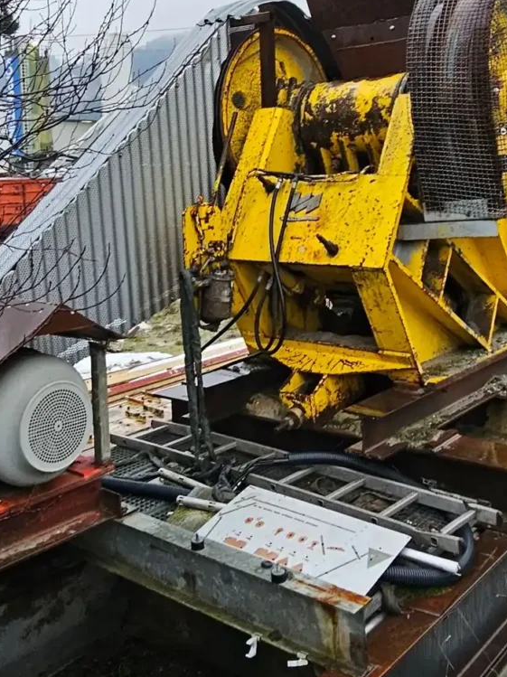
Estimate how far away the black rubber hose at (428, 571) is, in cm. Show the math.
Opposite edges: (380, 580), (475, 542)
True size ≈ 33.8 cm
Size in the image = √((475 - 380)² + (580 - 542)²) = 102 px
Focal length ≈ 830 px
Distance from the camera = focal length · true size / size in the image = 830 · 33.8 / 102 = 275.0 cm
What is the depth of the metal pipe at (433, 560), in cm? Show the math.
Opposite edges: (401, 552), (459, 569)
True size ≈ 20.5 cm
Size in the image = √((459 - 401)² + (569 - 552)²) = 60 px
Distance from the camera = focal length · true size / size in the image = 830 · 20.5 / 60 = 283.6 cm
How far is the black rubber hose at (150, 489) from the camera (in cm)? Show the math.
Opposite edges: (101, 481), (186, 495)
True size ≈ 35.6 cm
Size in the image = √((186 - 101)² + (495 - 481)²) = 86 px
Distance from the camera = focal length · true size / size in the image = 830 · 35.6 / 86 = 343.6 cm
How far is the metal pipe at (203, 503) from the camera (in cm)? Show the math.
Opposite edges: (176, 497), (223, 508)
True size ≈ 18.6 cm
Size in the image = √((223 - 176)² + (508 - 497)²) = 48 px
Distance from the camera = focal length · true size / size in the image = 830 · 18.6 / 48 = 321.6 cm
